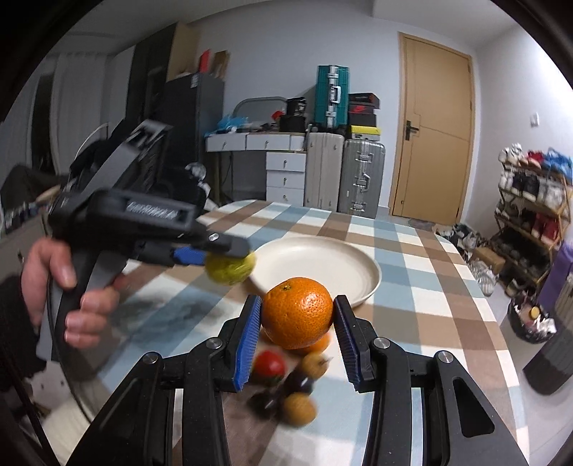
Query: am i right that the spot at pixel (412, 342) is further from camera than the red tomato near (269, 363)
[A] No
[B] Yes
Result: [B]
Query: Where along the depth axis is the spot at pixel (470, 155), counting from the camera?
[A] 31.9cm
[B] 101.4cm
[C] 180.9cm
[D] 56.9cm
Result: [C]
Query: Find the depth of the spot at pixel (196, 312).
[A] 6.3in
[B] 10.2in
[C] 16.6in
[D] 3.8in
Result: [B]
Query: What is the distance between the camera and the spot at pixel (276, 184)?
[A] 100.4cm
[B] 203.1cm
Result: [B]
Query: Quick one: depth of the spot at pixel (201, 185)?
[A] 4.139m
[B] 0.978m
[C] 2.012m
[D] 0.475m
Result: [B]
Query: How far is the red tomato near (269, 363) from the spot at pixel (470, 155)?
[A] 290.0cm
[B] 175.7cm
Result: [A]
